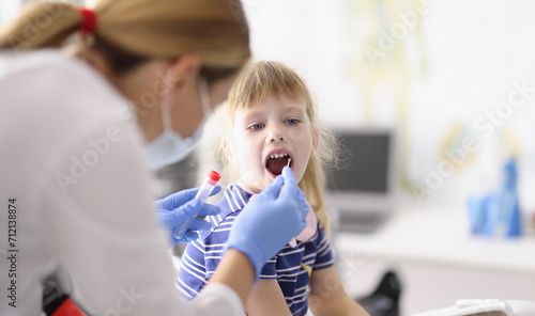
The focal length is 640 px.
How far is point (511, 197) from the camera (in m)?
2.457
